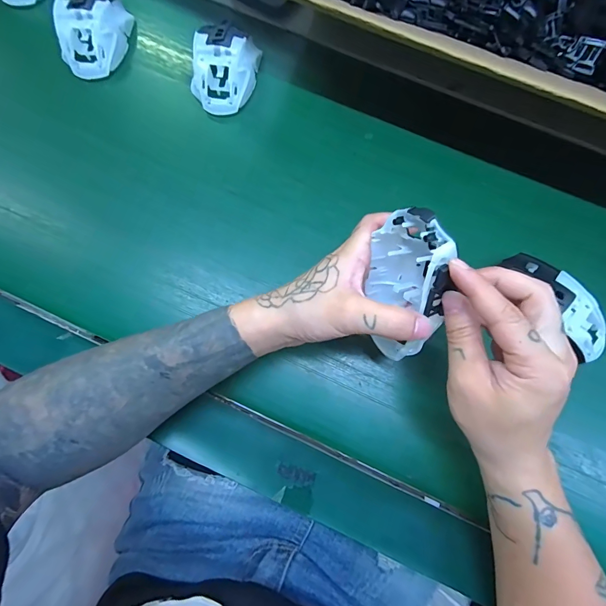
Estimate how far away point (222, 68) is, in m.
0.359
